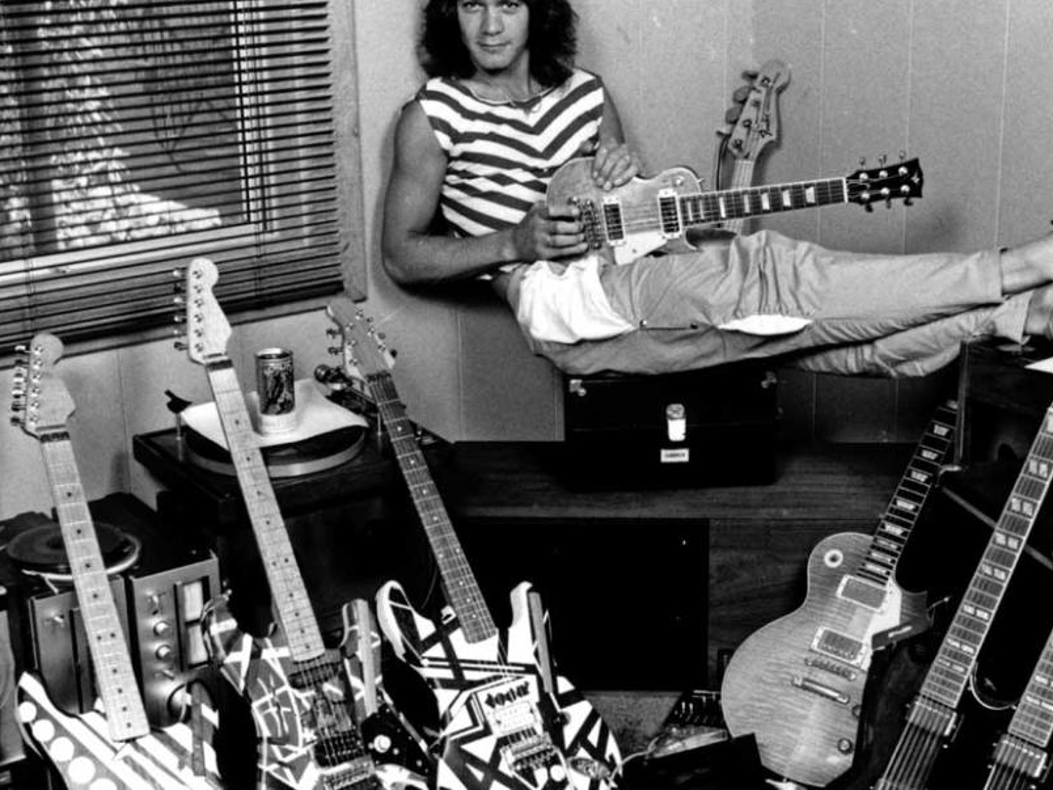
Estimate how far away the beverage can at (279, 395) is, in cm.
244.3
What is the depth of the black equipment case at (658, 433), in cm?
246.5
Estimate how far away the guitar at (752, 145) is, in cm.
305.7
